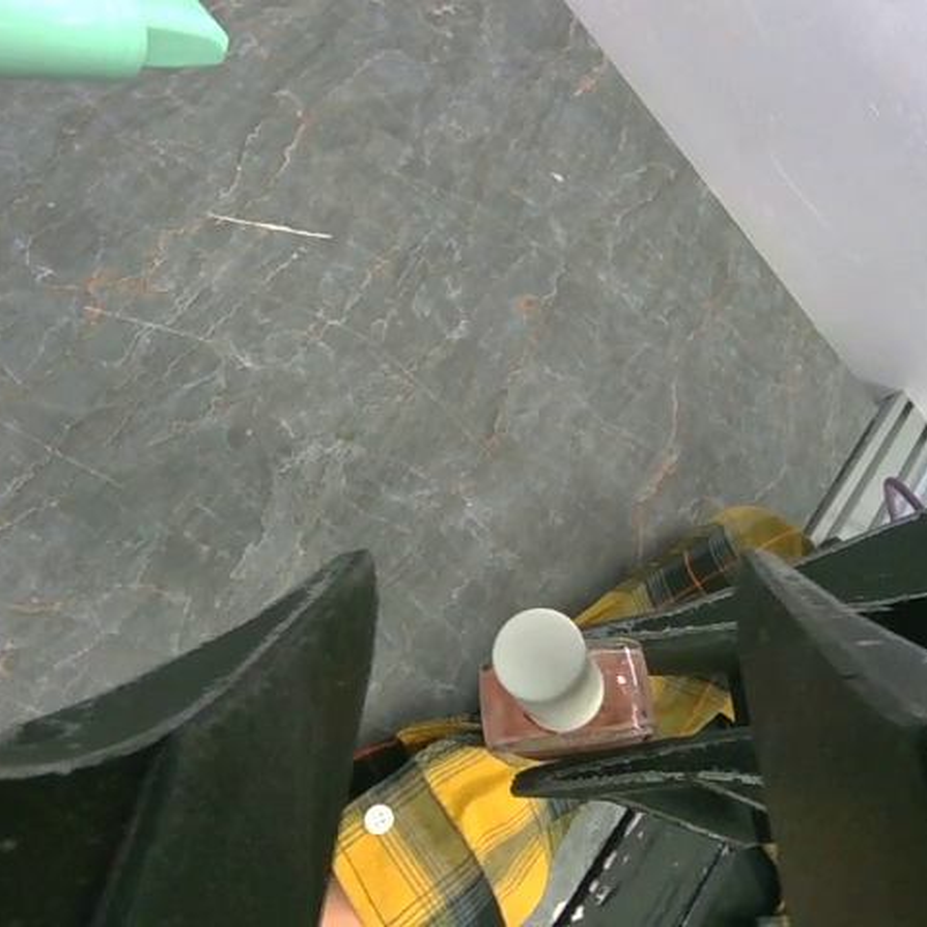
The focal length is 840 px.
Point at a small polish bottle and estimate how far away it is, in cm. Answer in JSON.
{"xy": [562, 686], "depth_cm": 14.1}
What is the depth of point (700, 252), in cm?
69.2
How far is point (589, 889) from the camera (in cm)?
45.6
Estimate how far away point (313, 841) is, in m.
0.109
